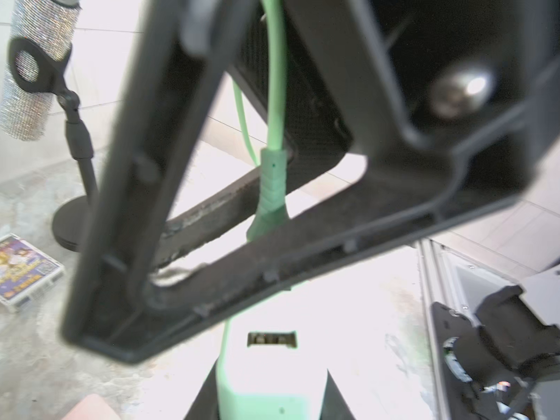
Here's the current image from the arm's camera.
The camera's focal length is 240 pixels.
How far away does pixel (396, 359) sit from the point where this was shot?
34.1 centimetres
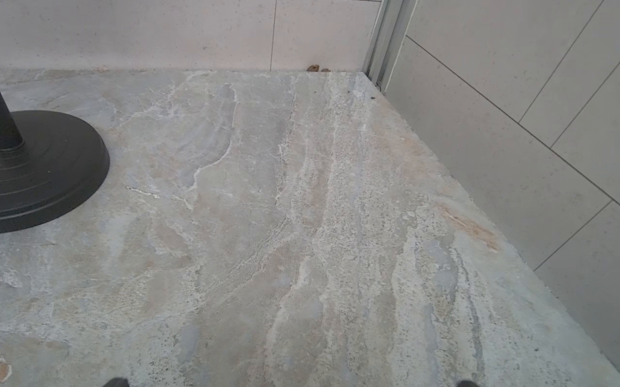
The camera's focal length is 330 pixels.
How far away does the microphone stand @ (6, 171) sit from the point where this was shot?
21.8 centimetres
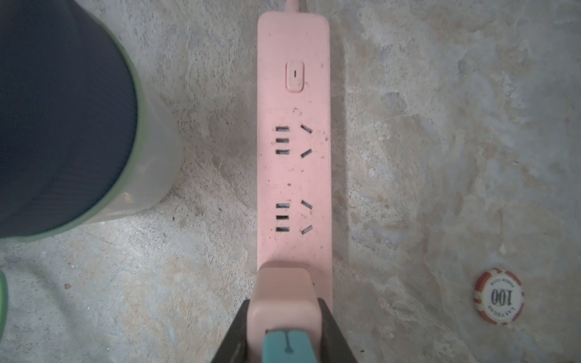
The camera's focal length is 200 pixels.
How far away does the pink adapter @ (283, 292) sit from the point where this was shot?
7.8 centimetres
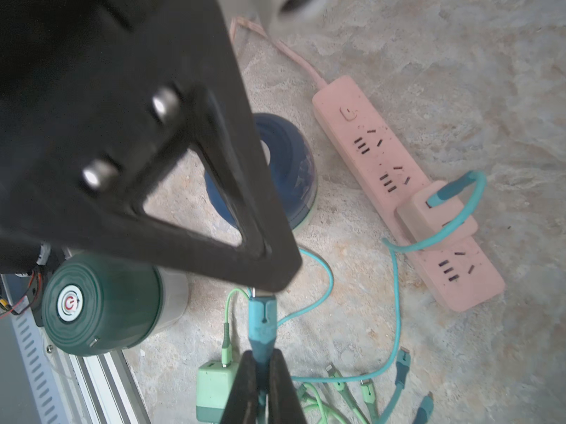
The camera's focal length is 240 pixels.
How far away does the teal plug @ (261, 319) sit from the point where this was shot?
8.0 centimetres
